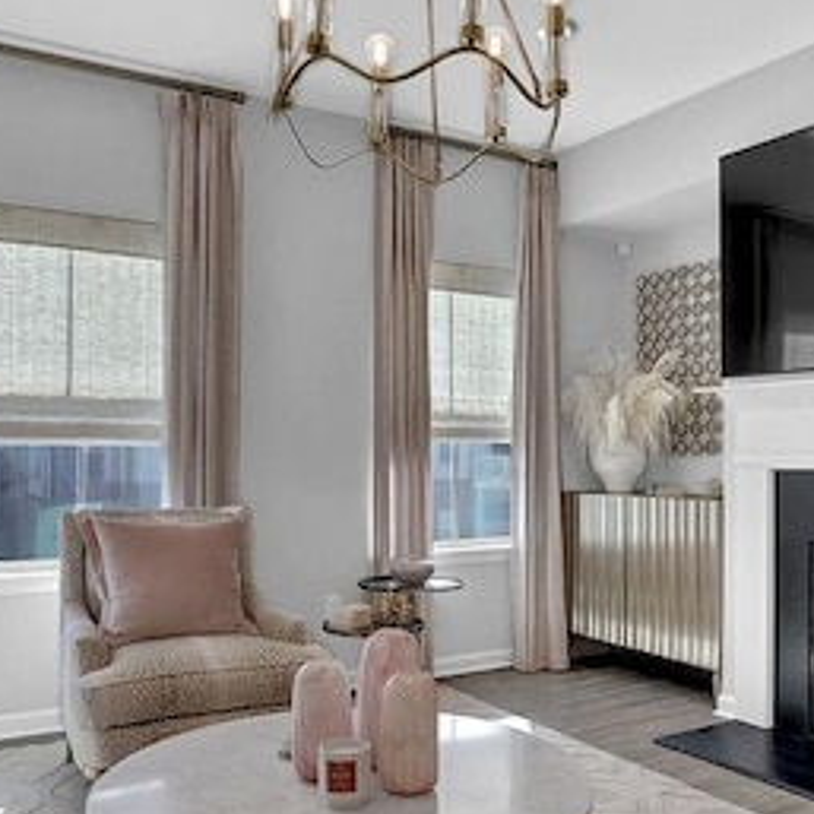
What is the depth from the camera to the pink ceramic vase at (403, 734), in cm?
193.3
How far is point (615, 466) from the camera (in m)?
4.840
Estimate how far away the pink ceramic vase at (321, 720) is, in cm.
202.5
